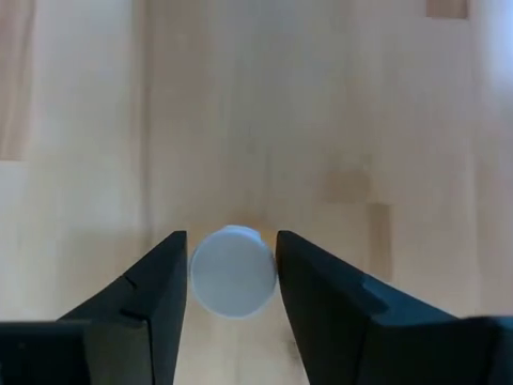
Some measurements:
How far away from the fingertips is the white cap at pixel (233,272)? 0.4in
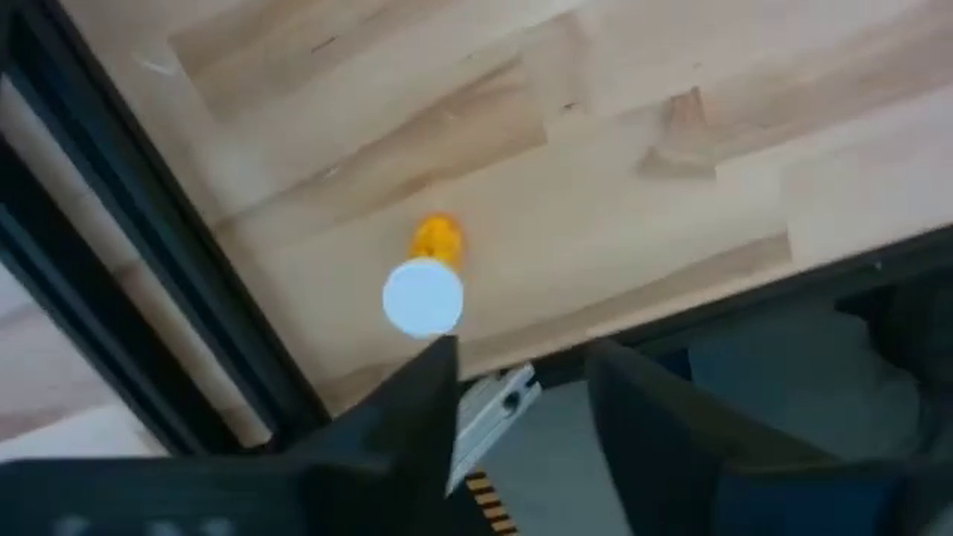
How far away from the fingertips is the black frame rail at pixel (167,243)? 6.6in
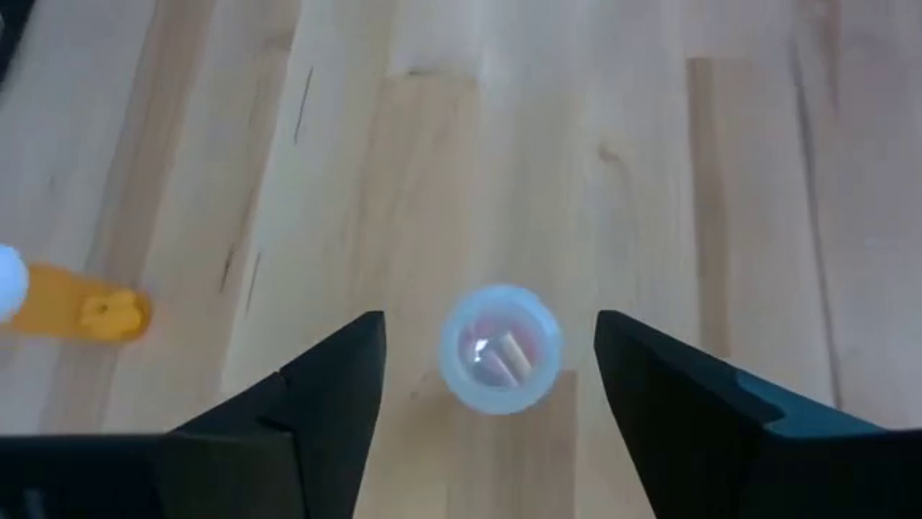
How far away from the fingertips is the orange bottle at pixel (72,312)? 5.8in
